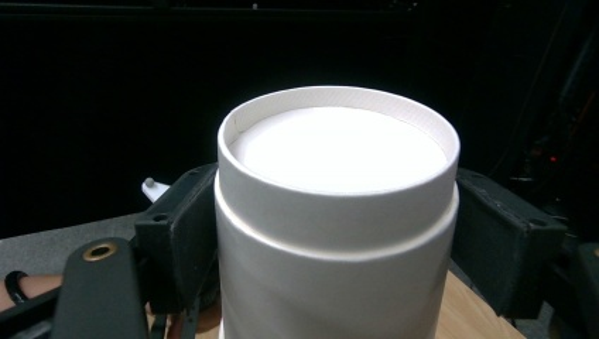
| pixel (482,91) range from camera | 1297 millimetres. |
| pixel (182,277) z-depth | 72 millimetres. |
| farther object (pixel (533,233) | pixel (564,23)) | Pixel (564,23). |
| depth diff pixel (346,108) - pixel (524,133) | -1178 millimetres. |
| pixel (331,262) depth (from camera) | 61 millimetres. |
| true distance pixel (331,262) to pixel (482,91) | 1500 millimetres. |
